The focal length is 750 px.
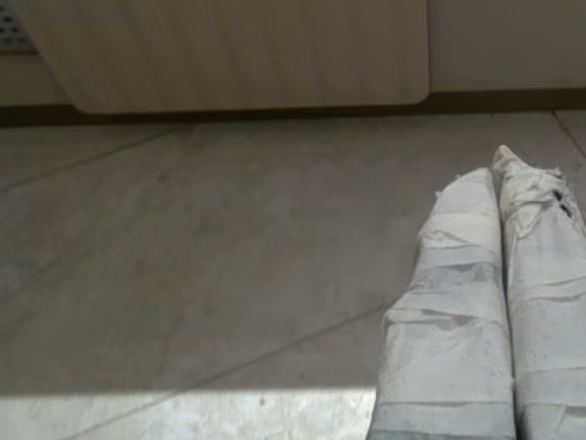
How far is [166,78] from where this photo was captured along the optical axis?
859 millimetres

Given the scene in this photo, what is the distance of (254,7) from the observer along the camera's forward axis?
752 millimetres

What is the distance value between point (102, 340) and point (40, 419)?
9.2 centimetres

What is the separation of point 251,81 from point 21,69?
26.3 cm

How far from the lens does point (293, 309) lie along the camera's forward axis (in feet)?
2.569

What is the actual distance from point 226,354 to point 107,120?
0.366 meters

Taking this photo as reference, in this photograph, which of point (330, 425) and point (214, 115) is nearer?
point (330, 425)

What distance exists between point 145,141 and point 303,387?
1.252ft

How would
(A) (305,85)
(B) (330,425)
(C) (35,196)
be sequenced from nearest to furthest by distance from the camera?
(B) (330,425) → (A) (305,85) → (C) (35,196)

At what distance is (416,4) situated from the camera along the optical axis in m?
0.720

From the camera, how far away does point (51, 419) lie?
0.770 m

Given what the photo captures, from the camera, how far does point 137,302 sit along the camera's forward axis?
0.825 meters

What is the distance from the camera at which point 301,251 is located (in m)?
0.821

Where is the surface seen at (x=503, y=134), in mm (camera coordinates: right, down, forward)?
(248, -102, 863)

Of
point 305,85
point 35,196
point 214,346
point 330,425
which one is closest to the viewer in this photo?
point 330,425

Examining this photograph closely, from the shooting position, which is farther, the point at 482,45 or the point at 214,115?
the point at 214,115

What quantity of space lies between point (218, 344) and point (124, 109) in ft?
1.004

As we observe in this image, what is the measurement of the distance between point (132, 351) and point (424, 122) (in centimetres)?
41.2

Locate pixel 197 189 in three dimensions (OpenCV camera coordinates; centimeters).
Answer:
(-10.6, -3.4, 89.4)

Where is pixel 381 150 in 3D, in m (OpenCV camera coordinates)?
(0.103, -0.081, 0.875)

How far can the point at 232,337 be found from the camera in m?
0.780

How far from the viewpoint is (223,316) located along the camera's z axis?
2.611 ft

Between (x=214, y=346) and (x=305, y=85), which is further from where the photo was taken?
(x=305, y=85)
